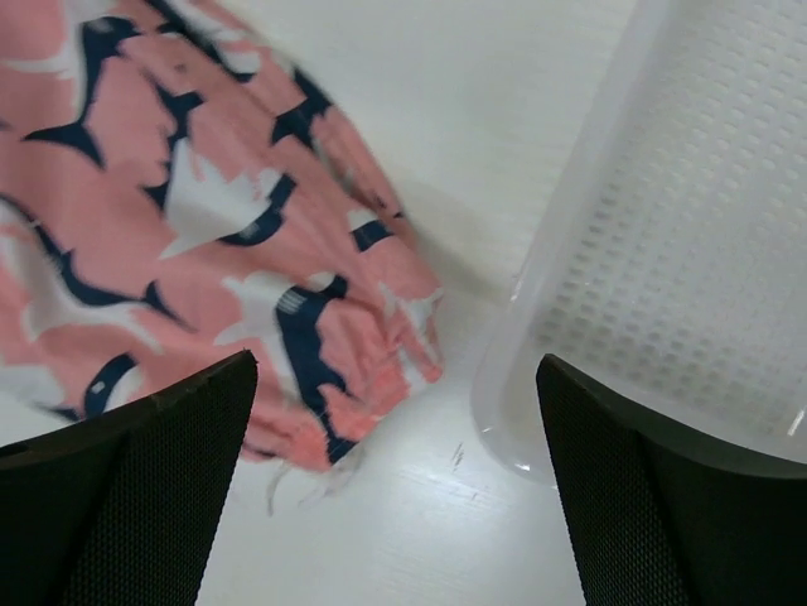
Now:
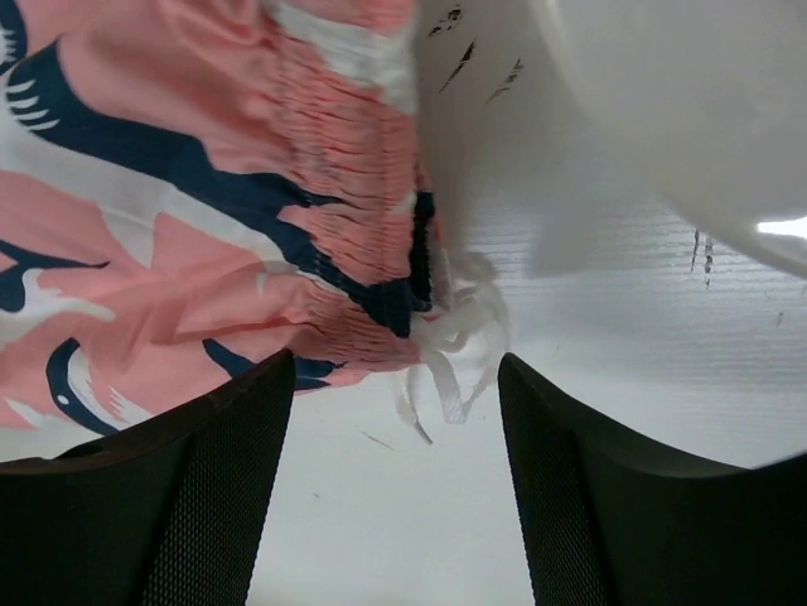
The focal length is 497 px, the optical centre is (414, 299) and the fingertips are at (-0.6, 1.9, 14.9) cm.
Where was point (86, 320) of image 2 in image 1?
[139, 343]
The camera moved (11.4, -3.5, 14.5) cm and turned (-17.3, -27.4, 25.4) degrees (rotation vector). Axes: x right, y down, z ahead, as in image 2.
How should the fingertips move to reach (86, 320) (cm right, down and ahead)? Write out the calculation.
Same point in image 1: (139, 343)
Lens distortion: small
With the camera's turn undone = (139, 343) rotated by (17.3, 27.4, -25.4) degrees = (403, 249)
Parallax in x = 403 - 86 = 317 px
Pixels from centre = 403 - 414 = -11 px
Depth = (focal length * move right - pixels from centre * move ahead) / parallax = (497 * 11.4 - (-11) * 14.5) / 317 = (5665.8 - (-159.5)) / 317 = 5825.3 / 317 = 18.4 cm
Right of the camera ≈ -12.3 cm
Down from the camera ≈ 0.8 cm
From the fingertips = (right, down, depth) - fingertips = (-12.3, 0.8, 18.4) - (-0.6, 1.9, 14.9) = (-11.7, -1.1, 3.5) cm
Between the fingers? no
